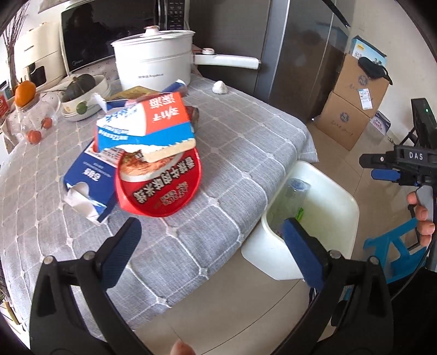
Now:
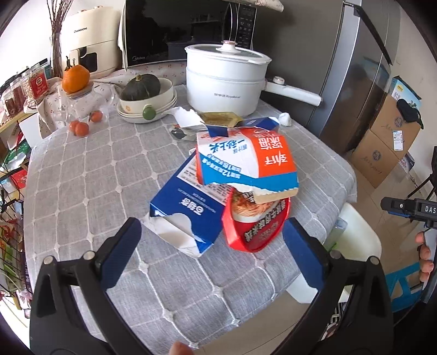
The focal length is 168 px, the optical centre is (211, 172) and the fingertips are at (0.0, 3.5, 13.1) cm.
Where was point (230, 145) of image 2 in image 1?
[122, 112]
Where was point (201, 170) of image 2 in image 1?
[97, 140]
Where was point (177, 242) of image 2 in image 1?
[86, 212]
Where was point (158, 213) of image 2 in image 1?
[69, 185]
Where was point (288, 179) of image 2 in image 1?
[179, 131]
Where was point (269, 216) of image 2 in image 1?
[168, 175]
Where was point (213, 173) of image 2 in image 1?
[105, 140]
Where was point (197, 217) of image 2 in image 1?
[94, 183]
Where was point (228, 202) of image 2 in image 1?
[118, 164]
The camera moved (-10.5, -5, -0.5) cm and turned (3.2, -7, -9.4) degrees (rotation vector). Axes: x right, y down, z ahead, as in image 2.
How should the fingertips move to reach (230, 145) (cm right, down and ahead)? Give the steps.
In image 1: (122, 112)
Lens distortion: too large to triangulate
Depth ≈ 21.3 cm
Right of the camera = (x - centre x) × depth / focal length = (230 - 211) × 21.3 / 168 = 2.4 cm
Down from the camera = (y - centre y) × depth / focal length = (145 - 172) × 21.3 / 168 = -3.4 cm
From the fingertips = (right, down, depth) - fingertips = (2.4, -3.4, 21.3) - (0.0, 3.5, 13.1) = (2.4, -6.9, 8.2) cm
If I closed now, would that point be between the fingertips? no
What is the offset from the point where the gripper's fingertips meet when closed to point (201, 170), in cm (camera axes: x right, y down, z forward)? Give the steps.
In image 1: (97, 140)
Lens distortion: too large to triangulate
Depth ≈ 20.3 cm
Right of the camera = (x - centre x) × depth / focal length = (201 - 211) × 20.3 / 168 = -1.2 cm
Down from the camera = (y - centre y) × depth / focal length = (170 - 172) × 20.3 / 168 = -0.2 cm
From the fingertips = (right, down, depth) - fingertips = (-1.2, -0.2, 20.3) - (0.0, 3.5, 13.1) = (-1.2, -3.7, 7.2) cm
If I closed now, would that point be between the fingertips? no
